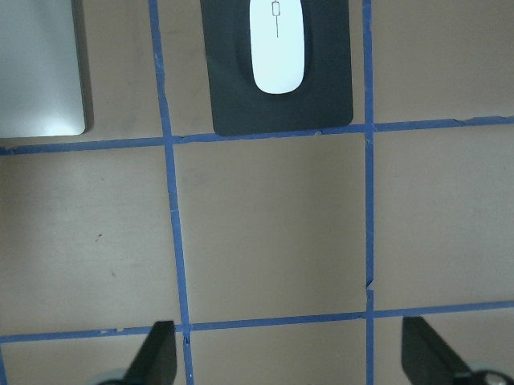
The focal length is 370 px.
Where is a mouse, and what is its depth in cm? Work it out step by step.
Location: (277, 43)
Endpoints: (251, 47), (305, 45)
Apparent span = sqrt((305 - 251)^2 + (47 - 45)^2) = 54 px
True span ≈ 5.9 cm
Depth = focal length * true span / apparent span = 370 * 5.9 / 54 = 40.4 cm
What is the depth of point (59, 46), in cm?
41.3
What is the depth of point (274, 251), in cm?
46.7
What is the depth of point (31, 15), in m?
0.407
